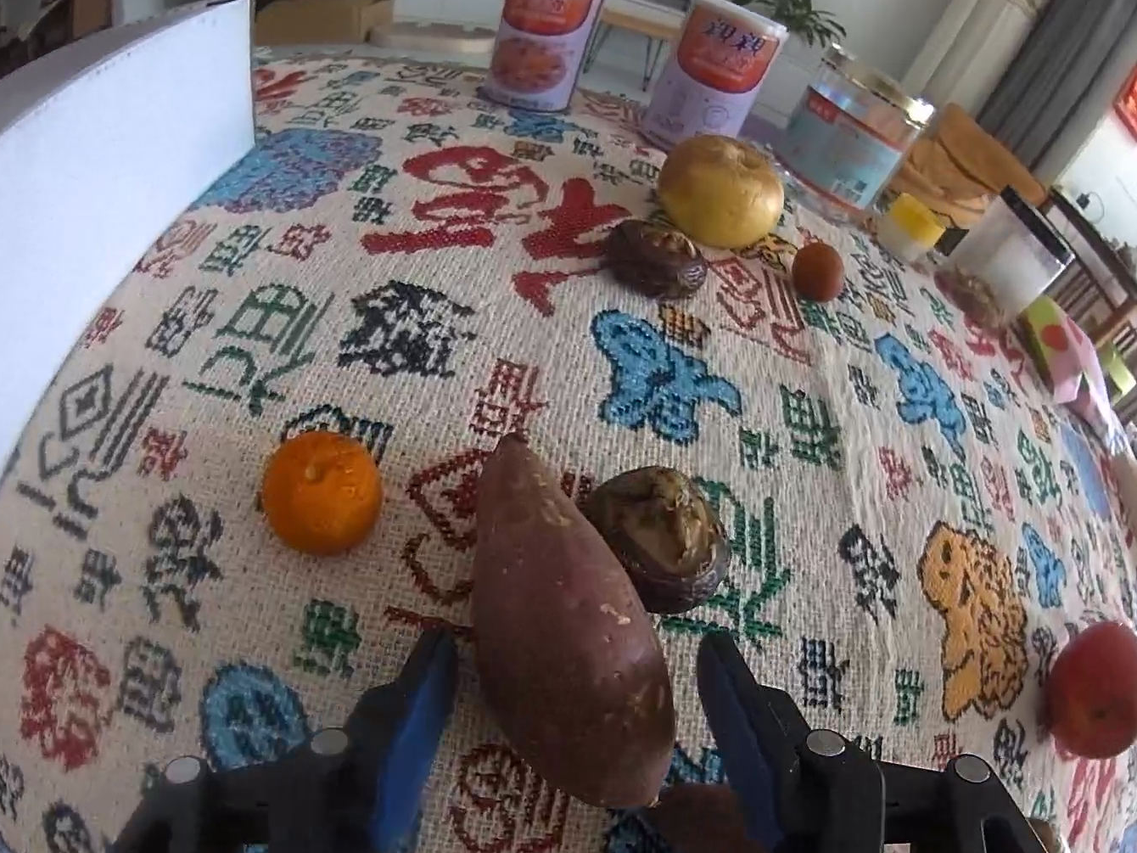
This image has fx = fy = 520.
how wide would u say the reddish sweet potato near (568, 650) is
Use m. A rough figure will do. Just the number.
0.04
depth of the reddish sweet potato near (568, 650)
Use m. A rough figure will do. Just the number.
0.10
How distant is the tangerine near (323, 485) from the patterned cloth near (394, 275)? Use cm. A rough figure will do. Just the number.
11
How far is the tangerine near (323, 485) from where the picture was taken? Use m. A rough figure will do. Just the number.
0.11
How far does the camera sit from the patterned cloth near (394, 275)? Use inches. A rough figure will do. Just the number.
7
